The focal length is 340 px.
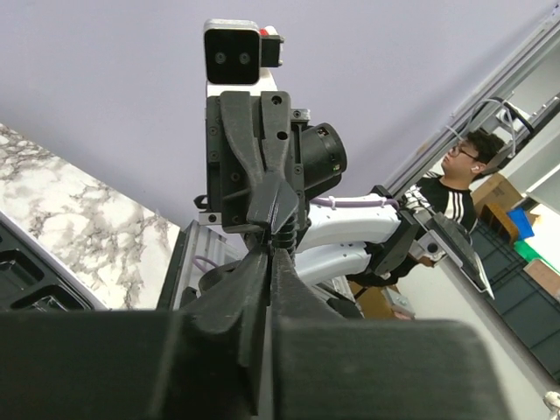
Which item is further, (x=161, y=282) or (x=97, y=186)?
(x=97, y=186)

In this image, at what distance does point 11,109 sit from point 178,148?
11.66 inches

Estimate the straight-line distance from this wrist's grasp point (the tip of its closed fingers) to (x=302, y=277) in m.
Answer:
0.343

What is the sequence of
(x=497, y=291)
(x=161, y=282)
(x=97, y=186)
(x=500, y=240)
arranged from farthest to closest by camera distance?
(x=500, y=240) > (x=497, y=291) > (x=97, y=186) > (x=161, y=282)

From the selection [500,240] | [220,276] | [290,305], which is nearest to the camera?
[290,305]

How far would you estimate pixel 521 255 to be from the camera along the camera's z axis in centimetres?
215.1

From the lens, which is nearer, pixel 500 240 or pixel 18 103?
pixel 18 103

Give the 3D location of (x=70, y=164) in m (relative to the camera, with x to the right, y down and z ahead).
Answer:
(-0.405, -0.096, 0.649)

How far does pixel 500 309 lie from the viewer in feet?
6.783

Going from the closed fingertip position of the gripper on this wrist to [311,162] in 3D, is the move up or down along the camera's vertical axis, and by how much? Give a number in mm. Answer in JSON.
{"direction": "up", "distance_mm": 68}

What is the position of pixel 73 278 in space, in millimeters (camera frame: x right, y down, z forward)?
(-249, 77, 403)

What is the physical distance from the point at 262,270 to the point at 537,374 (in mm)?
2300

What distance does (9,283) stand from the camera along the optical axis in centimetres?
36.3

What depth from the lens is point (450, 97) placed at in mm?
690

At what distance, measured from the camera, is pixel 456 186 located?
157.0 centimetres

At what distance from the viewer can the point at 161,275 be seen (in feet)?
1.950

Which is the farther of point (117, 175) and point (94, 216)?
point (117, 175)

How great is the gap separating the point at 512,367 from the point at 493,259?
67.5cm

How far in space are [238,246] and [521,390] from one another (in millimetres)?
1891

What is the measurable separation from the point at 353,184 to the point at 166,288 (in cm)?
44.3

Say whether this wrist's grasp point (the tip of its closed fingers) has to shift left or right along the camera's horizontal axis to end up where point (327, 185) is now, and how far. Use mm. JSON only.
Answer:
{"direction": "right", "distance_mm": 57}

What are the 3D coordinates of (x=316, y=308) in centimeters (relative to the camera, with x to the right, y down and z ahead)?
(0.8, 2.2, 8.1)

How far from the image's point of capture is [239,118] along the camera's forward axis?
0.233 m

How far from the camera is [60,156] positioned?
2.172 feet

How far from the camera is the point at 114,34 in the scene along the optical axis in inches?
22.72

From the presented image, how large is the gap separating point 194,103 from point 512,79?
604 mm

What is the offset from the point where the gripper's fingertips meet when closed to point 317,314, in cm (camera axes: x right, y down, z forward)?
(1.4, 0.4, -7.1)
